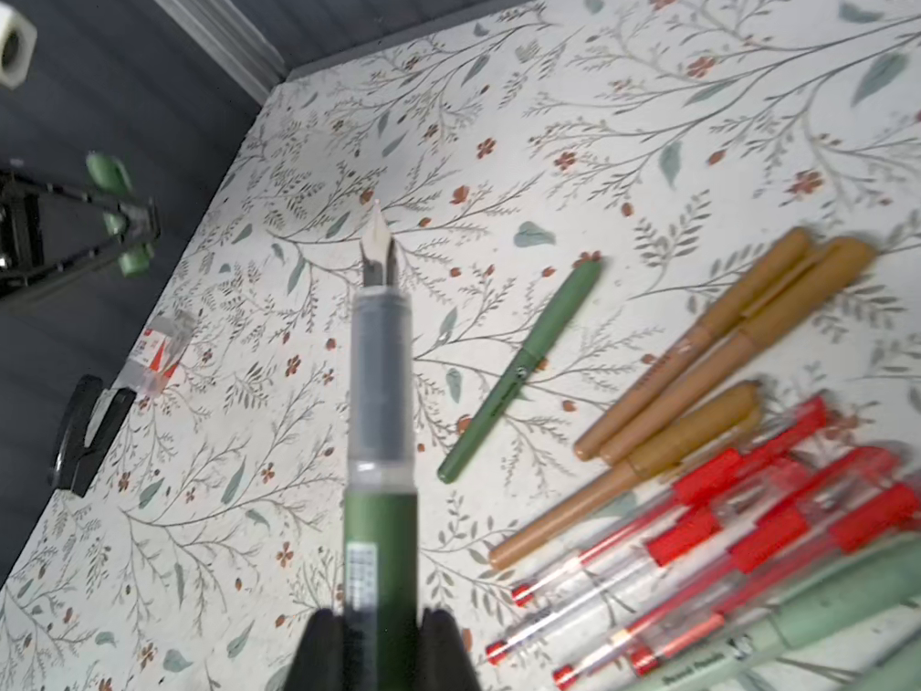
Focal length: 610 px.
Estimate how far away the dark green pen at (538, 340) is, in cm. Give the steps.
Real span ≈ 14.1 cm
Opposite edges: (440, 478), (597, 259)
Span in pixels = √((597 - 440)² + (478 - 259)²) = 269 px
Depth = focal length · real span / span in pixels = 610 · 14.1 / 269 = 32.0 cm
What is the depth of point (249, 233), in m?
0.63
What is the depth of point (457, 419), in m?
0.35
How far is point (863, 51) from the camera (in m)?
0.30
